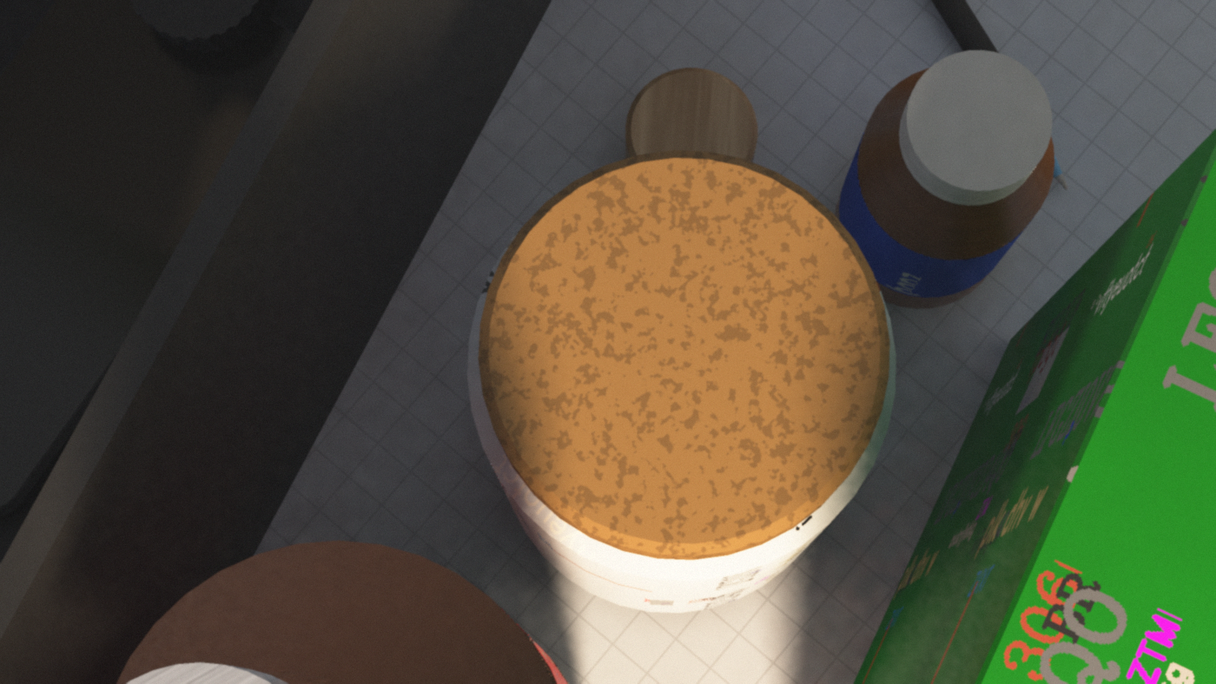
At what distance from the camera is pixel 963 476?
50.9cm

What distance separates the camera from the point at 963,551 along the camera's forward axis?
43.7 cm

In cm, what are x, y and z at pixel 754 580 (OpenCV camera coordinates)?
(3.1, 5.0, 47.4)

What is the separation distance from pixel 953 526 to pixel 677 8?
0.16 metres

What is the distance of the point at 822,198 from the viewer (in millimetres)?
562

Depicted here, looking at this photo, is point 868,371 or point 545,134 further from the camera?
point 545,134

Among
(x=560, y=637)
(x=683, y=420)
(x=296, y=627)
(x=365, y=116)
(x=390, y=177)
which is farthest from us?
(x=560, y=637)

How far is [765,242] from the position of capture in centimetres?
41.6

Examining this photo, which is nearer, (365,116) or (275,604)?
(275,604)

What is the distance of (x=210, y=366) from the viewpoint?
0.42 m

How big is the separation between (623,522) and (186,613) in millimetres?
89

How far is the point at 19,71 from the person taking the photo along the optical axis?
558 mm

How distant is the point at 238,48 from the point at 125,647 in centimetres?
16.5

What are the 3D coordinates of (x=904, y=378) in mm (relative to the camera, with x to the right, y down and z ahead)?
(73, 9, 554)

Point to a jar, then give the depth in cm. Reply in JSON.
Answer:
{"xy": [680, 377], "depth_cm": 41.2}

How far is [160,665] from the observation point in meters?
0.34

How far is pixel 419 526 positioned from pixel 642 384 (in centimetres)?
15.1

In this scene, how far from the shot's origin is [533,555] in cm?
54.7
